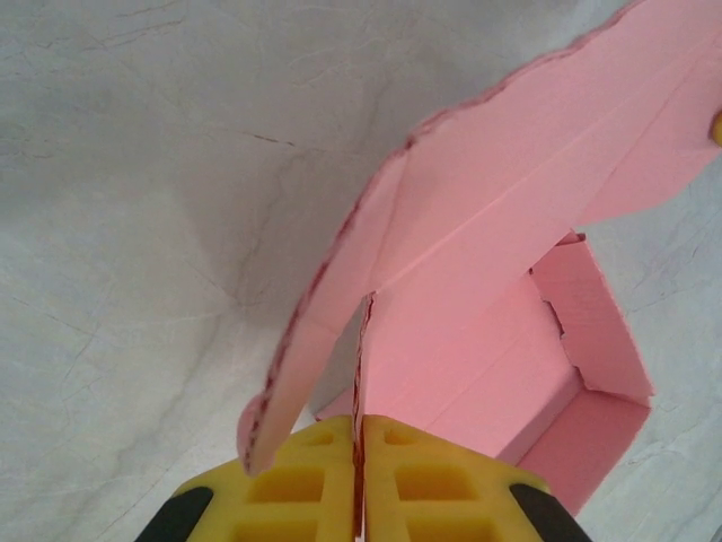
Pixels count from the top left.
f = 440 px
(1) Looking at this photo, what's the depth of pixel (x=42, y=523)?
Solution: That's 15.3cm.
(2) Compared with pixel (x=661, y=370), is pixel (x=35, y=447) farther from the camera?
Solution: No.
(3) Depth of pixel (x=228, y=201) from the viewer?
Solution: Depth: 17.6cm.
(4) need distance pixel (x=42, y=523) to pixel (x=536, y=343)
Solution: About 24.2cm.
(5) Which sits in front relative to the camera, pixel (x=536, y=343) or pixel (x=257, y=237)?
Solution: Pixel (x=257, y=237) is the nearer one.
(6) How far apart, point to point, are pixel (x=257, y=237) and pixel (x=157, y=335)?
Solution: Somewhere around 5.4cm.
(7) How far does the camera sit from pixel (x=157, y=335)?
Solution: It's 16.7cm away.
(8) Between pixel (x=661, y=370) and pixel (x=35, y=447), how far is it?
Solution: Around 38.8cm.
